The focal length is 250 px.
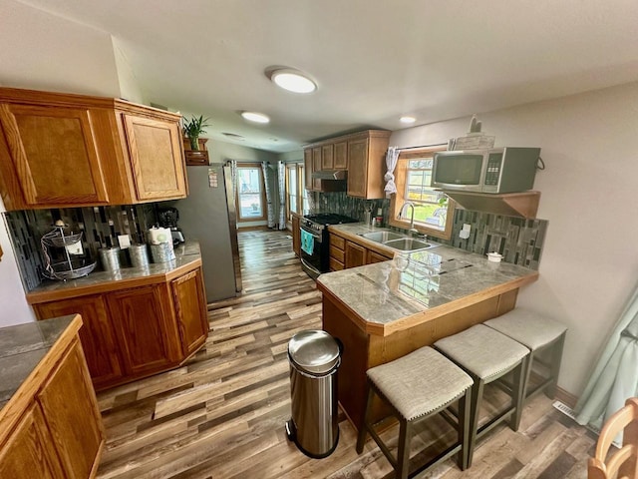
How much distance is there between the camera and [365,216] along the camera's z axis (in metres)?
3.88

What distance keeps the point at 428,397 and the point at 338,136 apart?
359 centimetres

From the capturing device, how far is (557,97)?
1.74m

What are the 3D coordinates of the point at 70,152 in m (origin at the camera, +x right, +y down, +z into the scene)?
(-1.69, -0.59, 1.70)

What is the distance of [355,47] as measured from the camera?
4.89 ft

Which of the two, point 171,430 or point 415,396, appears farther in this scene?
point 171,430

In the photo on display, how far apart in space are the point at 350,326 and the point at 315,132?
3.12 m

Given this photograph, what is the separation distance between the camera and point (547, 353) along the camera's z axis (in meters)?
2.01

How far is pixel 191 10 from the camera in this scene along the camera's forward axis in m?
1.39

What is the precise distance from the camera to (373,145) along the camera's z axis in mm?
3201

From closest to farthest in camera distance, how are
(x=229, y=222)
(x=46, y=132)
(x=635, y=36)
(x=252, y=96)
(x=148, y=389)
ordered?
1. (x=635, y=36)
2. (x=46, y=132)
3. (x=148, y=389)
4. (x=252, y=96)
5. (x=229, y=222)

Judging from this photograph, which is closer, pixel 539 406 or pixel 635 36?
pixel 635 36

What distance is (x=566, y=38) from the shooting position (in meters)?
1.13

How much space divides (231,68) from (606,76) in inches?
96.6

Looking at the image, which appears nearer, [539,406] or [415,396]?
[415,396]

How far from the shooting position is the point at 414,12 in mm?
1141

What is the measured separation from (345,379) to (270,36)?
89.1 inches

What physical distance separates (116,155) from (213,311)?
2023 millimetres

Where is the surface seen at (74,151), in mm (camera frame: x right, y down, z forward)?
(-1668, -601, 1710)

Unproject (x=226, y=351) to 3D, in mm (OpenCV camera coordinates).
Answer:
(-899, 1093, 2445)

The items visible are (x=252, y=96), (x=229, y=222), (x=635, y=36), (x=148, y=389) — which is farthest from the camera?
(x=229, y=222)

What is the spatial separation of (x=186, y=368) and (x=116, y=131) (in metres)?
1.99

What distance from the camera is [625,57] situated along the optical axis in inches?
47.7
